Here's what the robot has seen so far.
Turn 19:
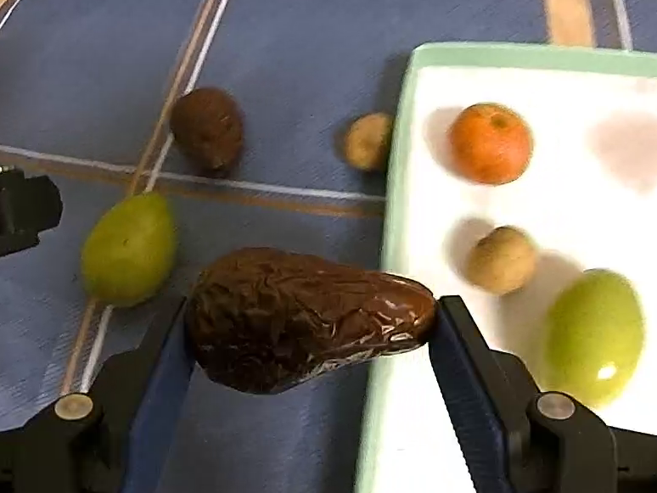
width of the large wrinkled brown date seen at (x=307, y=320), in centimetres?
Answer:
2.9 cm.
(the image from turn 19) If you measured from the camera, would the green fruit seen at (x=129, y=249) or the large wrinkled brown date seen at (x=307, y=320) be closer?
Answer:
The large wrinkled brown date.
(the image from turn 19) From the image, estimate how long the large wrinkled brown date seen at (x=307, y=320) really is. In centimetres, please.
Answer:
5.1 cm.
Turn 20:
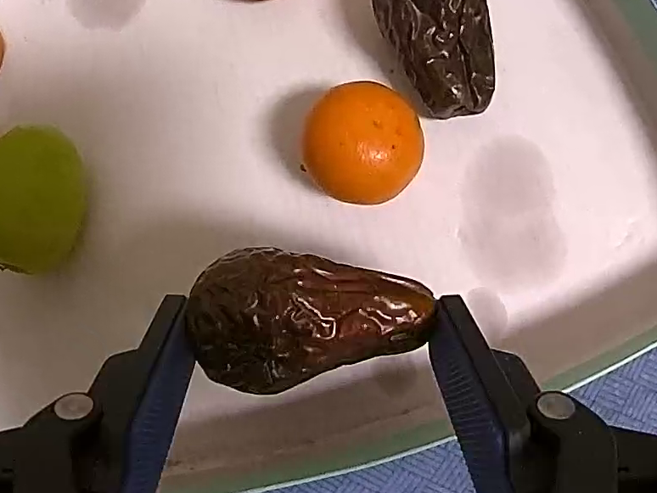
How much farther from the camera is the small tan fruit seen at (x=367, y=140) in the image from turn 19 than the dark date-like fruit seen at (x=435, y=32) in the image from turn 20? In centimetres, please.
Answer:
7.2 cm.
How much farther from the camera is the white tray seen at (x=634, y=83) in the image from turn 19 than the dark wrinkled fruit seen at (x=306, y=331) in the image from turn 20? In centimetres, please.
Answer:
11.0 cm.
